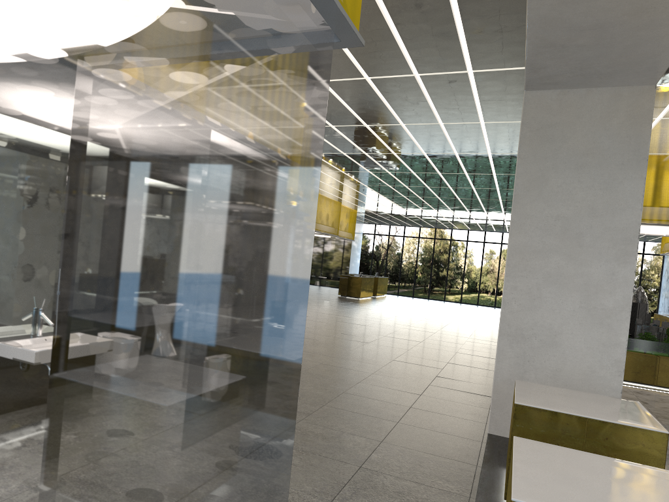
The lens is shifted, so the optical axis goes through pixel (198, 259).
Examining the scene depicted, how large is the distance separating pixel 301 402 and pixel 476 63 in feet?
20.7

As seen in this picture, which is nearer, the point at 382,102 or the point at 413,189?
the point at 382,102

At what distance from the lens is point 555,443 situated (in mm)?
5738

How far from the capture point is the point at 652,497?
3.57 m

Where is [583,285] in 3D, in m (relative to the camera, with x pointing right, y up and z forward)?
(5.65, -0.39, 8.19)

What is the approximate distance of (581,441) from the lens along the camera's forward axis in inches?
222

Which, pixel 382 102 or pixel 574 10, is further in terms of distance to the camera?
pixel 382 102

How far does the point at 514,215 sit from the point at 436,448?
378 cm

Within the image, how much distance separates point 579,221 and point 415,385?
16.1 feet

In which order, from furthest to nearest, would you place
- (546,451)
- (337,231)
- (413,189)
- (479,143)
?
(337,231)
(413,189)
(479,143)
(546,451)

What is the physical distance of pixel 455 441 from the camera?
816 centimetres

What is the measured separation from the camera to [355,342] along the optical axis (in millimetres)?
17130

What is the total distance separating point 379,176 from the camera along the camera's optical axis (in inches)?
856

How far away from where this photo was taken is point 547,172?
8454mm

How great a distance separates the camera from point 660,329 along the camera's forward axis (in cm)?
1555

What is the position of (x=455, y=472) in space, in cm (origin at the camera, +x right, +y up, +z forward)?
(316, -263, 688)

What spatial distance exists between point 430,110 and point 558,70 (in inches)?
176

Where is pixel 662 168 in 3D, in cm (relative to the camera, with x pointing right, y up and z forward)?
(1162, 226, 1395)

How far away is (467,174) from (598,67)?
1313 centimetres

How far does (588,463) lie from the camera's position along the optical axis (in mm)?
4126

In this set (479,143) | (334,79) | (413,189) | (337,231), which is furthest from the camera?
(337,231)

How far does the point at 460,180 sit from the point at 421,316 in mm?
10067
